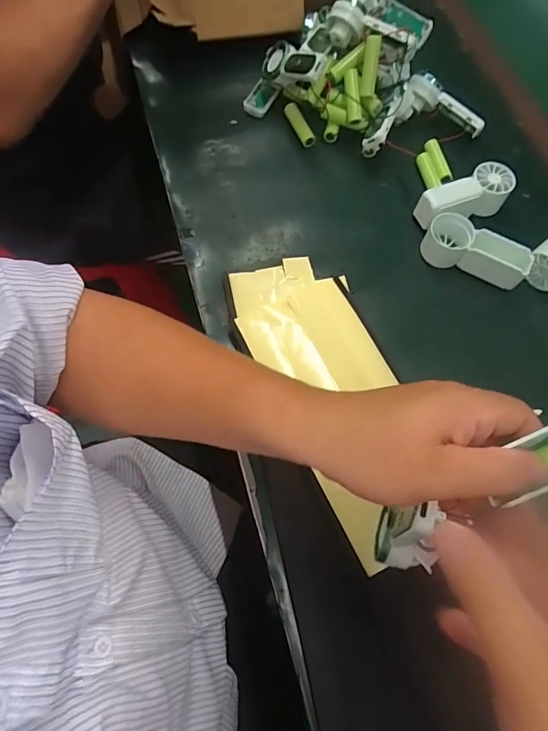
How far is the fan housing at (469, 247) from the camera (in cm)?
41.6
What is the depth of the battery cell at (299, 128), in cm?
48.3
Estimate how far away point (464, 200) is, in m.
0.418
